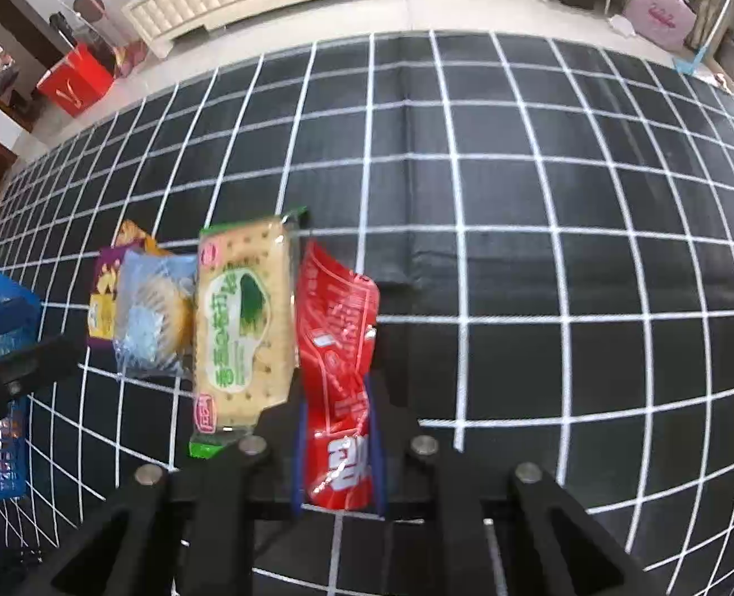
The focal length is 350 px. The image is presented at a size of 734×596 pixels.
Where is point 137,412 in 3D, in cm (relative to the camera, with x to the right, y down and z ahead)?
(-13.8, 7.1, 16.9)

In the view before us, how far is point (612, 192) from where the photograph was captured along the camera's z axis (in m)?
0.150

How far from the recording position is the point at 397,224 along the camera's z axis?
0.552ft

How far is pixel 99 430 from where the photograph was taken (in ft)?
0.555

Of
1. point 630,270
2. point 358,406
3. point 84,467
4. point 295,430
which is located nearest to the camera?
point 295,430

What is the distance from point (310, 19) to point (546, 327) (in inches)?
53.66

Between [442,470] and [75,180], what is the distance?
0.418 meters

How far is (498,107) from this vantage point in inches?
7.00

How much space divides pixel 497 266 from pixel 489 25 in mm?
1168

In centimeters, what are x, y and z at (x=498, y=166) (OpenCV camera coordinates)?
(7.1, -6.9, 16.6)

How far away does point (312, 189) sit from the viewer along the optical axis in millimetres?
185

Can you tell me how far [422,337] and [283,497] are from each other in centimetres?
10.0

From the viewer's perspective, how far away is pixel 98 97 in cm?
118.4

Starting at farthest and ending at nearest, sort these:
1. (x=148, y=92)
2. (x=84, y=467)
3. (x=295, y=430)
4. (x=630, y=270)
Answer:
(x=148, y=92)
(x=84, y=467)
(x=630, y=270)
(x=295, y=430)

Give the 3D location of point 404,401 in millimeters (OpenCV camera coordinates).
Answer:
(17, 44, 144)

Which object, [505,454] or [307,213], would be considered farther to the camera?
[307,213]

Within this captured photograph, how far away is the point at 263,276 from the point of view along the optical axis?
161mm

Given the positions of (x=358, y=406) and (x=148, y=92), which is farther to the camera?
(x=148, y=92)

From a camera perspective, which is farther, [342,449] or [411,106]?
[411,106]

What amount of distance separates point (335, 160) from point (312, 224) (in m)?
0.043

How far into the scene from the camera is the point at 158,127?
249mm

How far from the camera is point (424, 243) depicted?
16.3 centimetres

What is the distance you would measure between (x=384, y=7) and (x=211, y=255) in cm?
129.1
